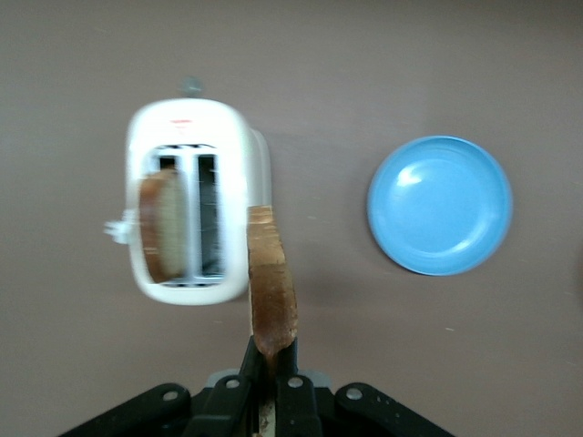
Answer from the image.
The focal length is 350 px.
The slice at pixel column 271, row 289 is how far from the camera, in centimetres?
That's 14.0 centimetres.
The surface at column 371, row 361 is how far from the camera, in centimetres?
That's 53.9 centimetres.
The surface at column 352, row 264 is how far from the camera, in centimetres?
That's 53.0 centimetres.
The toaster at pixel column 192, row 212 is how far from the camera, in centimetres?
That's 37.5 centimetres.
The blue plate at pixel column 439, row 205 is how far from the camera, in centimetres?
That's 51.5 centimetres.
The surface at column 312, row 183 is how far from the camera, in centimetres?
That's 52.4 centimetres.
